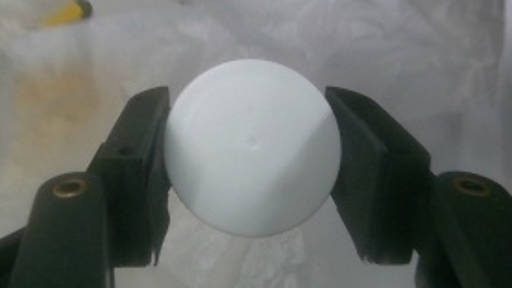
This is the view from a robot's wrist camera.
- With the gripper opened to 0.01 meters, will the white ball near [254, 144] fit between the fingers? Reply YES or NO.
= NO.
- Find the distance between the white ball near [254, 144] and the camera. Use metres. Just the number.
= 0.077
